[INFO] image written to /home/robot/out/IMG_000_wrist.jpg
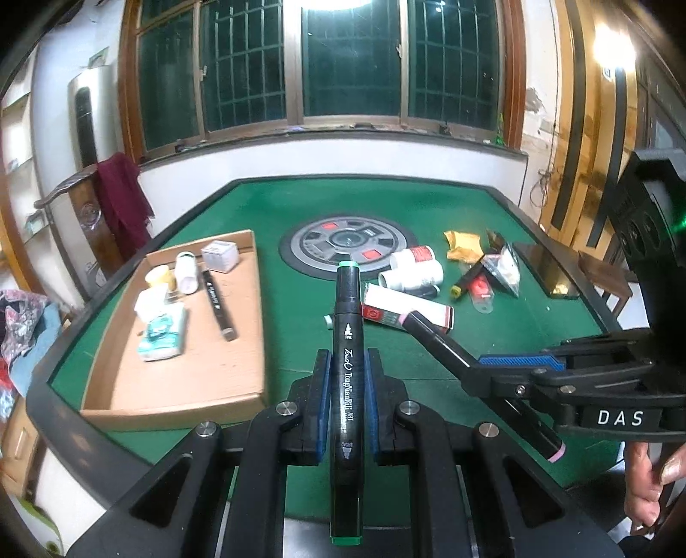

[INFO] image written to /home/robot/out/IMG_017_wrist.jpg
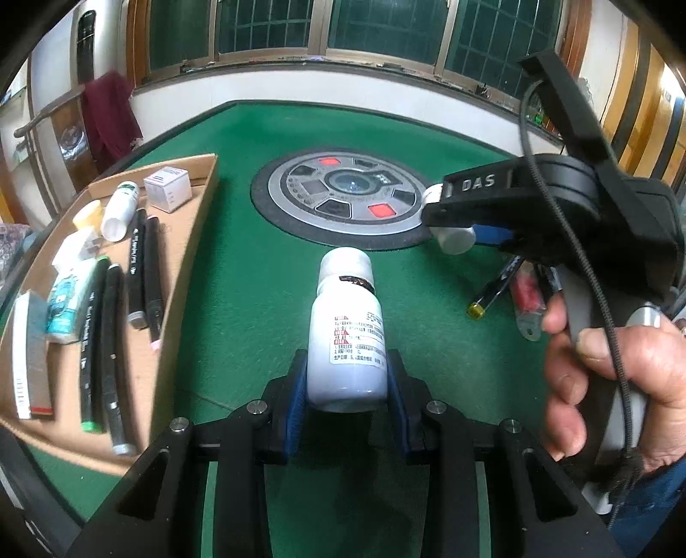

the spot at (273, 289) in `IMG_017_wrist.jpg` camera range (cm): 17.6
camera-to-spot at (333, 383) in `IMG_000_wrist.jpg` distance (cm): 11.4
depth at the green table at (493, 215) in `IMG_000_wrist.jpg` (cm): 54.3
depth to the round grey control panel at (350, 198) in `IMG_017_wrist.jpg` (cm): 25.8
